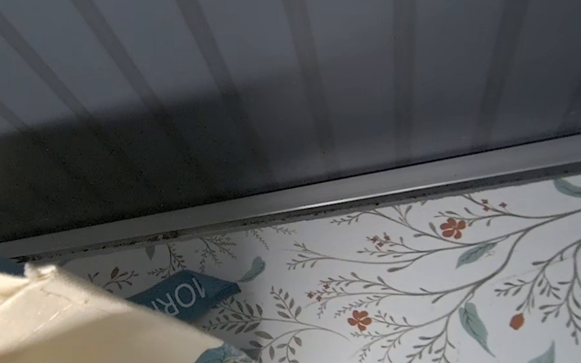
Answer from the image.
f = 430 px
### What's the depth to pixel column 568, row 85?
14.2 inches

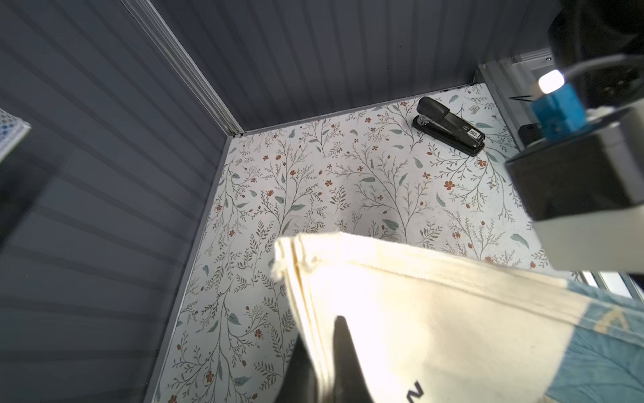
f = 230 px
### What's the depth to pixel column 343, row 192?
19.9 inches

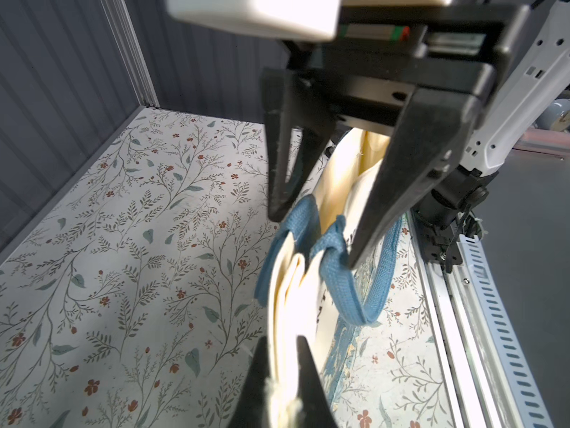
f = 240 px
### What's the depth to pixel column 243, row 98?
27.6 inches

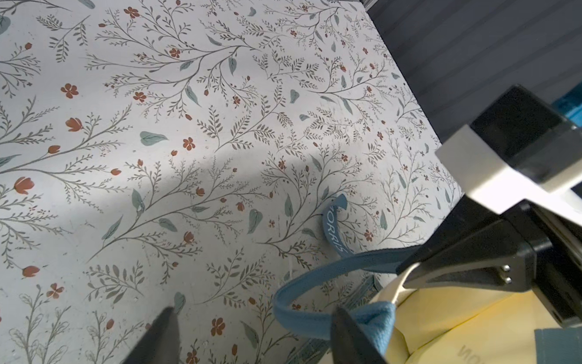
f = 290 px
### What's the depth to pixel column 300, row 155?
18.4 inches

